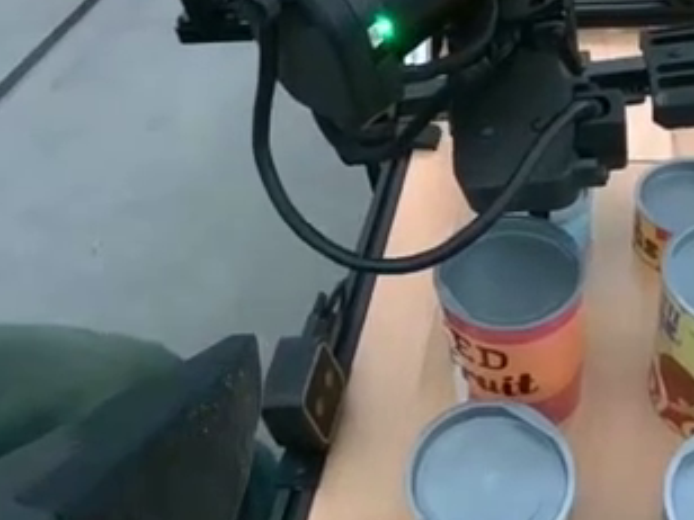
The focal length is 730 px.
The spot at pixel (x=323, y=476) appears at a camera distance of 39.3 cm.
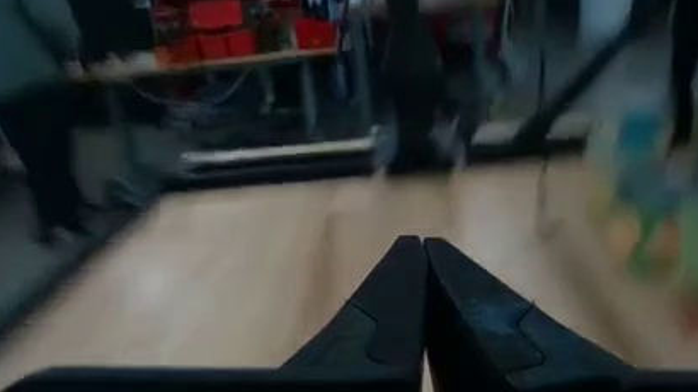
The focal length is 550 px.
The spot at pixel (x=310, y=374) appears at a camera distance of 3.7 cm.
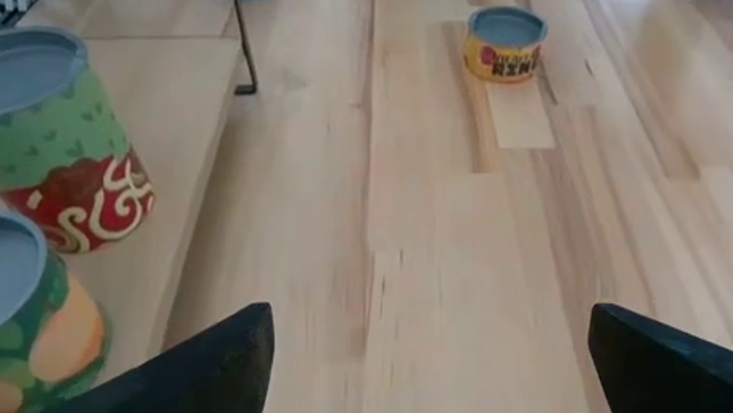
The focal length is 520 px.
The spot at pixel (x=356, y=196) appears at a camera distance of 34.4 cm.
